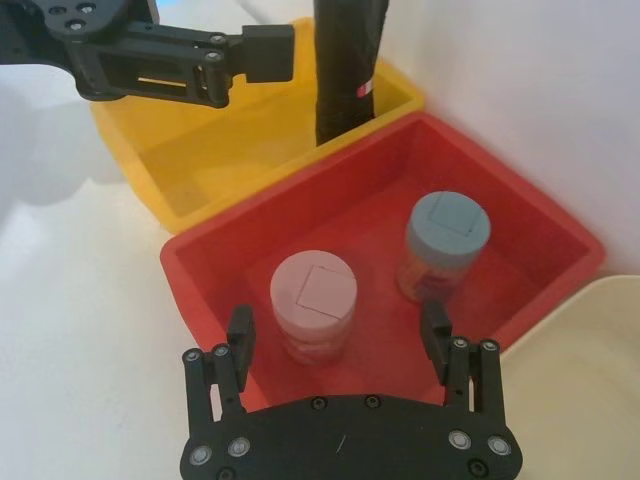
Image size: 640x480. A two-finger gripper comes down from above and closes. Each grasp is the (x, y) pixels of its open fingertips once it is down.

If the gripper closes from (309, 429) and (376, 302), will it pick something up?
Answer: No

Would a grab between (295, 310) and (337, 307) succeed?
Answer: No

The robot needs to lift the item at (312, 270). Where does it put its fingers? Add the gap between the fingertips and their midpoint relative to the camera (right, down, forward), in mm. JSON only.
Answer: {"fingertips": [[261, 317], [371, 300]], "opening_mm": 69, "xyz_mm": [-3, 43, 245]}

